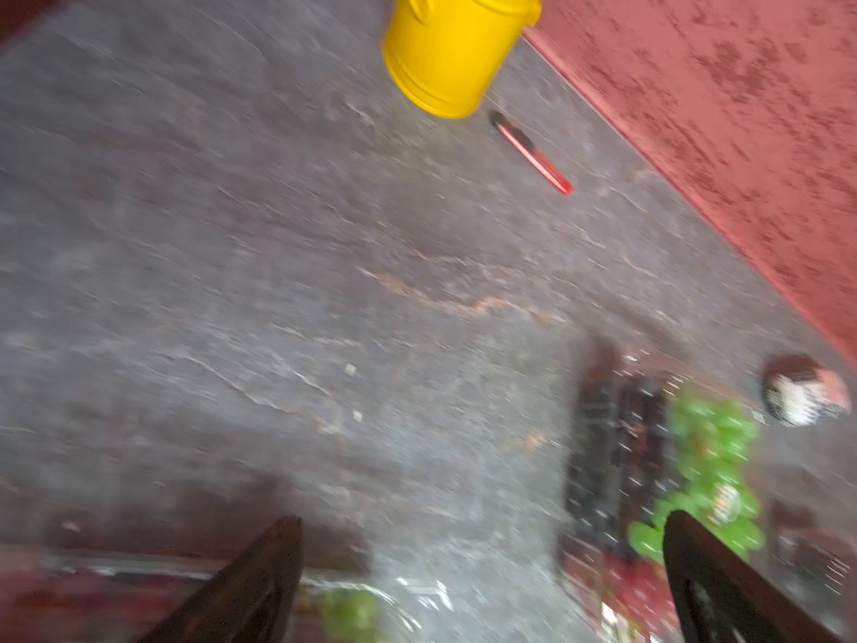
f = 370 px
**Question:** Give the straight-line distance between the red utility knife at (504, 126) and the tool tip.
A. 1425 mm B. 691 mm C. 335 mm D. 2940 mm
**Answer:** C

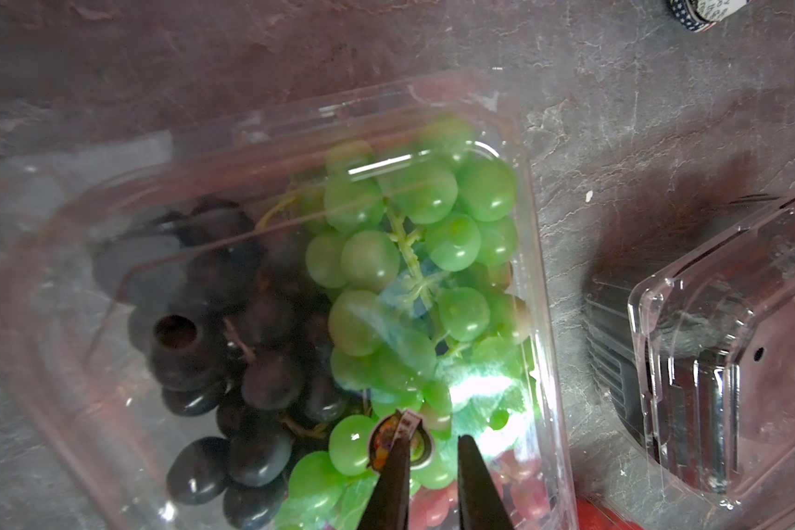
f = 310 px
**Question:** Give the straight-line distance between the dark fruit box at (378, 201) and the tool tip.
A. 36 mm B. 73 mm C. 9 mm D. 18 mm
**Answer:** B

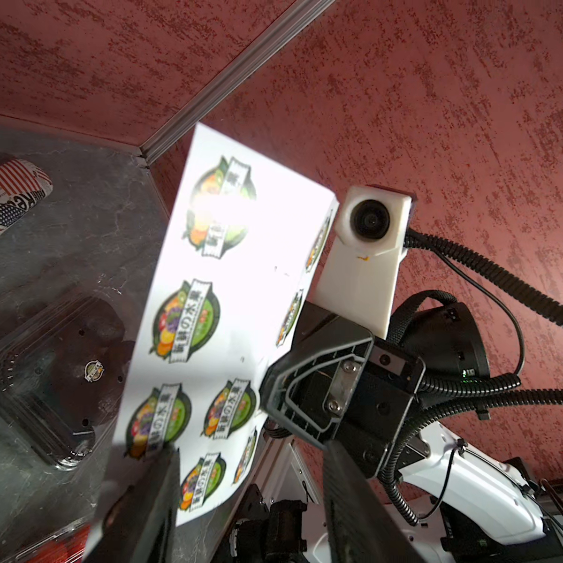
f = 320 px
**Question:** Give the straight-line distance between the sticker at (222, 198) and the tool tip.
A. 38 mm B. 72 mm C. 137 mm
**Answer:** B

